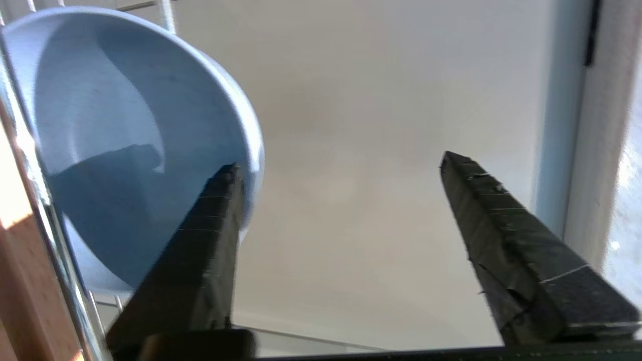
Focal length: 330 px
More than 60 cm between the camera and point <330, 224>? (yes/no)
No
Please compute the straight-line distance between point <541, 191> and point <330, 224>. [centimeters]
14.8
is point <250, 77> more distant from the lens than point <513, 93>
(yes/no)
Yes
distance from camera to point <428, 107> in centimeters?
21.4
